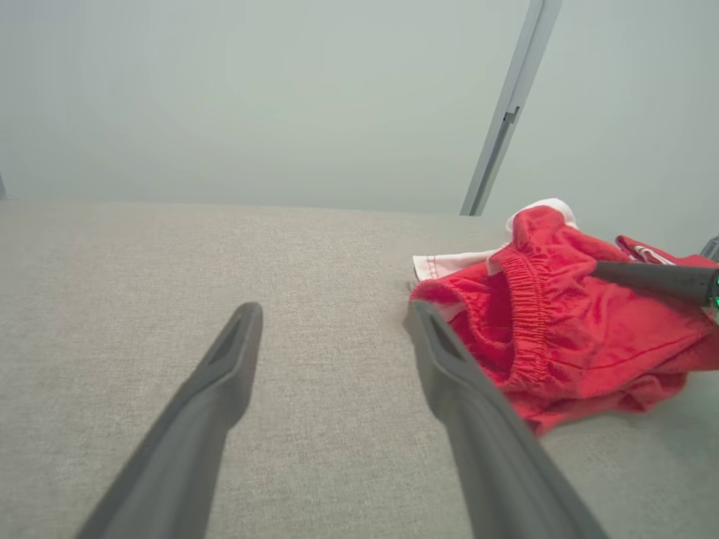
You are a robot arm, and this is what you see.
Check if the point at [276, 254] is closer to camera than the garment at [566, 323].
No.
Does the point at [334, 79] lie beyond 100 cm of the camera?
No.
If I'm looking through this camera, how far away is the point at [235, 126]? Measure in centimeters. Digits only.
66.4
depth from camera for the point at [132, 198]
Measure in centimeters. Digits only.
68.1
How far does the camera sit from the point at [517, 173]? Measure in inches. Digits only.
35.3
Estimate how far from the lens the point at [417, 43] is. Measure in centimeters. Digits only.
67.1
